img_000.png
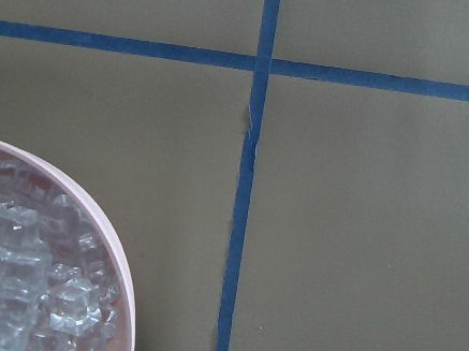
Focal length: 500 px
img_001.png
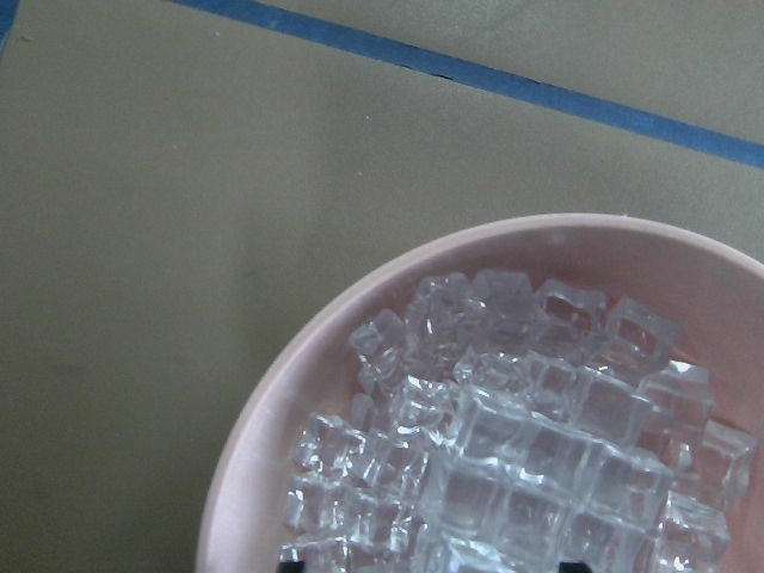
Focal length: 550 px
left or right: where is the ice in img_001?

right

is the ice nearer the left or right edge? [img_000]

left

